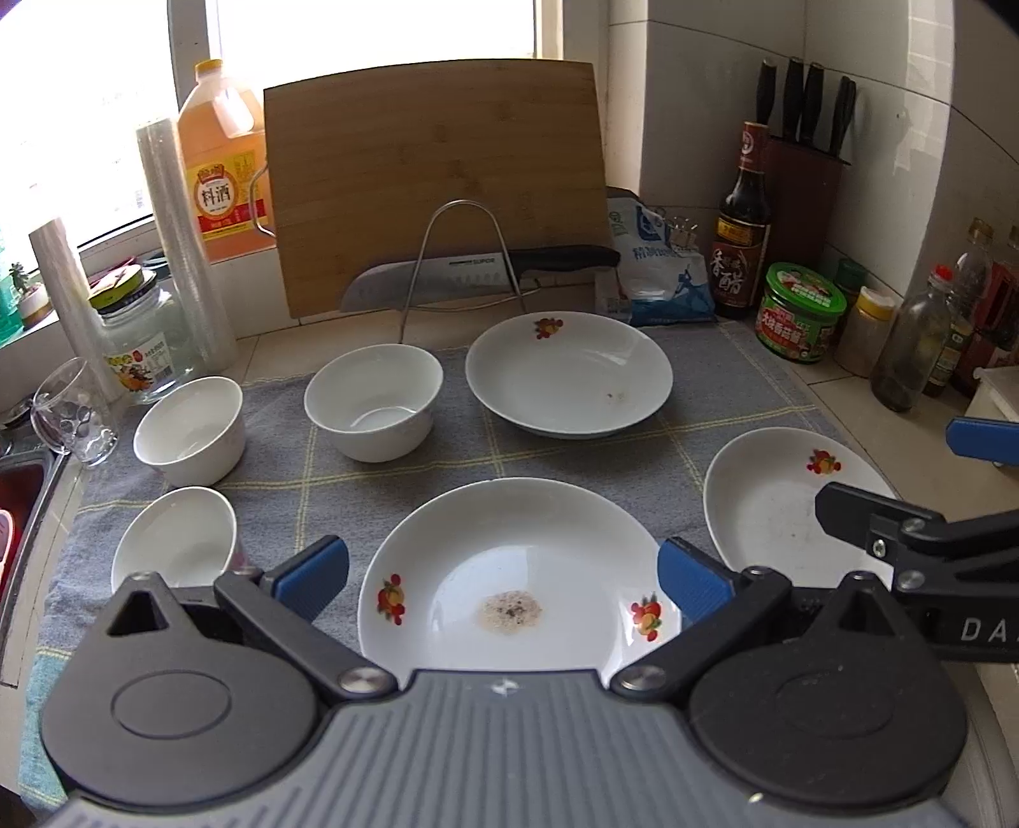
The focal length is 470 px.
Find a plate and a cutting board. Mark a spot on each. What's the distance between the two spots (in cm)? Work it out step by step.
Plate: pixel (564, 375), depth ≈ 44.6 cm
Cutting board: pixel (369, 150), depth ≈ 40.2 cm
Offset across the image ≈ 29.7 cm
Depth offset = 44.6 − 40.2 = 4.4 cm
Total distance = √(offset across the image² + depth offset²) = √(29.7² + 4.4²) = 30.0 cm
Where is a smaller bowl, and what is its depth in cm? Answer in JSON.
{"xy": [373, 398], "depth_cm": 40.6}
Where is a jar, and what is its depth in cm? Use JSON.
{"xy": [150, 351], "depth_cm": 40.3}
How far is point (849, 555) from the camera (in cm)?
27.8
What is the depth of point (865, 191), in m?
0.40
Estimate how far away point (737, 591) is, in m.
0.09
